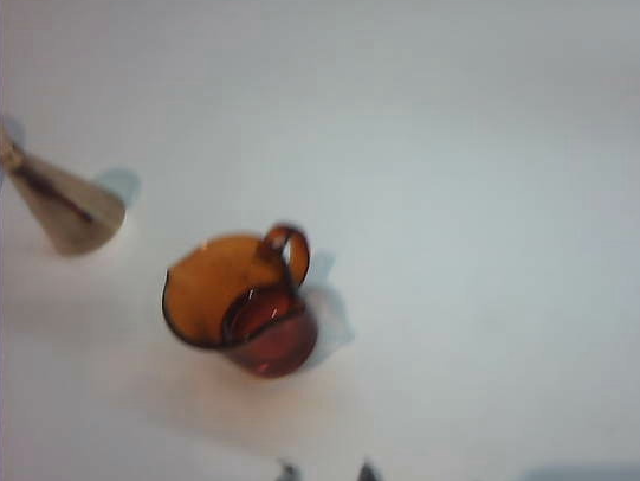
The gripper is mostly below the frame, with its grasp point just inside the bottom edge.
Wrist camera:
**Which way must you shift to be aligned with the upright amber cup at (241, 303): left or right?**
left

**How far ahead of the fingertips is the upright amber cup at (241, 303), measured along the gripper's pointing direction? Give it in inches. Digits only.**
6.8

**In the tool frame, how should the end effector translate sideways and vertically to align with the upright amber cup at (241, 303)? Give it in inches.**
2.7 to the left / 3.4 down

